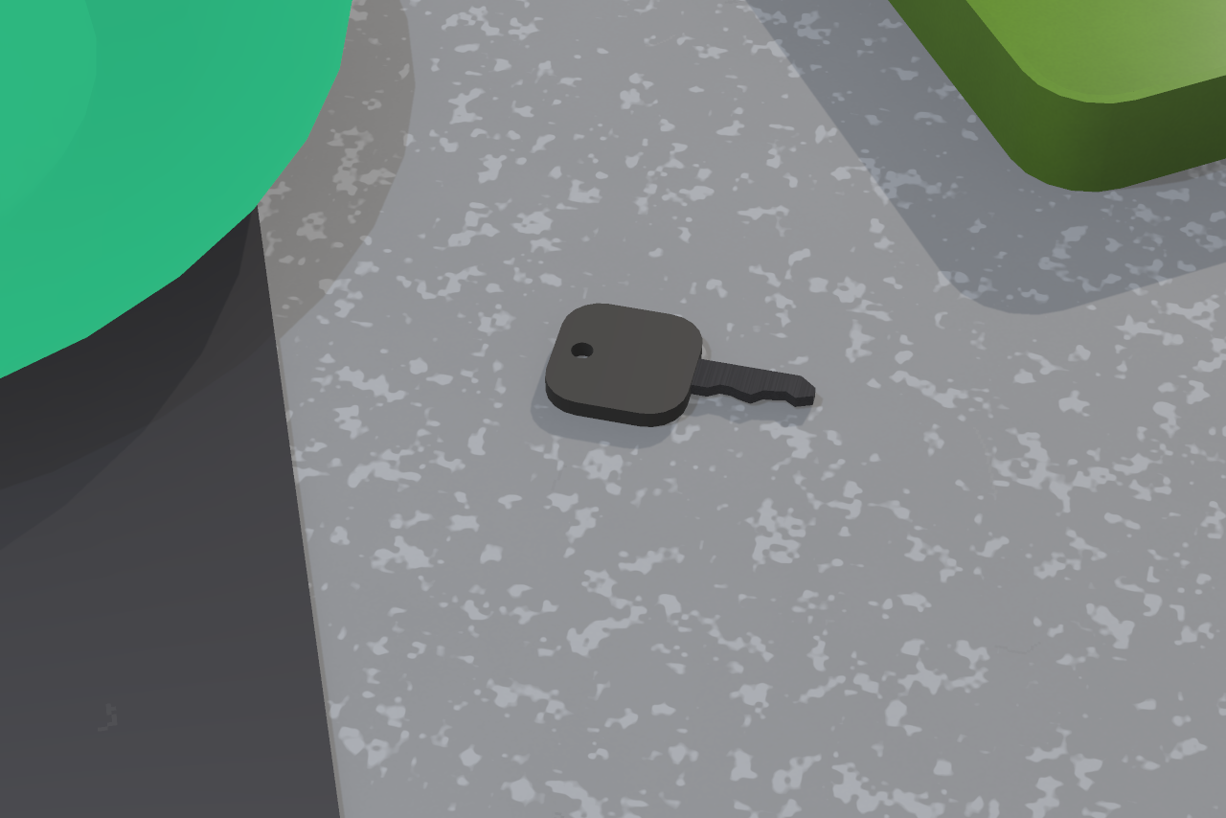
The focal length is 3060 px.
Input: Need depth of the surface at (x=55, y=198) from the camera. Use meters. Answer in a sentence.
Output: The surface at (x=55, y=198) sits 0.563 m from the camera.
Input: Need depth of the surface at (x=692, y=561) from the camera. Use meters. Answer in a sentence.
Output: The surface at (x=692, y=561) sits 0.512 m from the camera.
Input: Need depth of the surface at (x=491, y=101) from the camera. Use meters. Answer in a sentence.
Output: The surface at (x=491, y=101) sits 0.596 m from the camera.
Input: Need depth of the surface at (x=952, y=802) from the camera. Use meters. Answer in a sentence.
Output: The surface at (x=952, y=802) sits 0.477 m from the camera.
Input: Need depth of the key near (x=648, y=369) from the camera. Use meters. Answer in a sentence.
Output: The key near (x=648, y=369) sits 0.539 m from the camera.
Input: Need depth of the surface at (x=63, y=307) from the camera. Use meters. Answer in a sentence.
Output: The surface at (x=63, y=307) sits 0.525 m from the camera.
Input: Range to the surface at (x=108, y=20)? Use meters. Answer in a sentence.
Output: The surface at (x=108, y=20) appears at a camera distance of 0.601 m.
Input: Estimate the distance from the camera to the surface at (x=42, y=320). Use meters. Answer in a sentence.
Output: The camera depth at the surface at (x=42, y=320) is 0.523 m.
